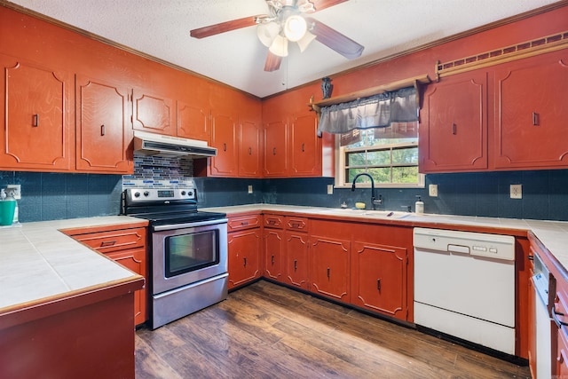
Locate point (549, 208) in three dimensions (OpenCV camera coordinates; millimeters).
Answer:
(2012, 141, 2043)

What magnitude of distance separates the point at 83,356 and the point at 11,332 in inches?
7.8

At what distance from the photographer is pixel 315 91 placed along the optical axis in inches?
126

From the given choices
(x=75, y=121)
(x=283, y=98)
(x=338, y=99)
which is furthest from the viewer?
(x=283, y=98)

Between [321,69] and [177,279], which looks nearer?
[177,279]

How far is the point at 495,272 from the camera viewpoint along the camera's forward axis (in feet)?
5.93

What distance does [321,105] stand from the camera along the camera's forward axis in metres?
3.08

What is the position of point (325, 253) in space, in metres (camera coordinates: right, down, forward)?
(0.41, 0.63, 2.66)

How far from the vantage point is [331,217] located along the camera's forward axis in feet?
8.48

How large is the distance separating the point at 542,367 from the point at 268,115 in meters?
3.36

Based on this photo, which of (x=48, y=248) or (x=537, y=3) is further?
(x=537, y=3)

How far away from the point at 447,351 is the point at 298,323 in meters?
1.09

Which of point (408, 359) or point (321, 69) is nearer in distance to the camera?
point (408, 359)

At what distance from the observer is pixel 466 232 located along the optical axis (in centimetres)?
192

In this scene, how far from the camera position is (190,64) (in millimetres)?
2773

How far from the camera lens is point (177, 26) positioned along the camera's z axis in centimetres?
214

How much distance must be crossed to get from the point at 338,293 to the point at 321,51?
90.1 inches

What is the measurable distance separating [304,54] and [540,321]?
8.33 ft

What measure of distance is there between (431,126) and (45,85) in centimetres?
306

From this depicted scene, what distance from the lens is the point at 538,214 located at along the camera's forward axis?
2084 mm

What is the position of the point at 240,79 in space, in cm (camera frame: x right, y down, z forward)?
(-50, -128, 314)

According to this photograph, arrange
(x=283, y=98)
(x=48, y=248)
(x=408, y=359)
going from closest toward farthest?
(x=48, y=248), (x=408, y=359), (x=283, y=98)

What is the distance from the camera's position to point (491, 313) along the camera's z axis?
71.9 inches
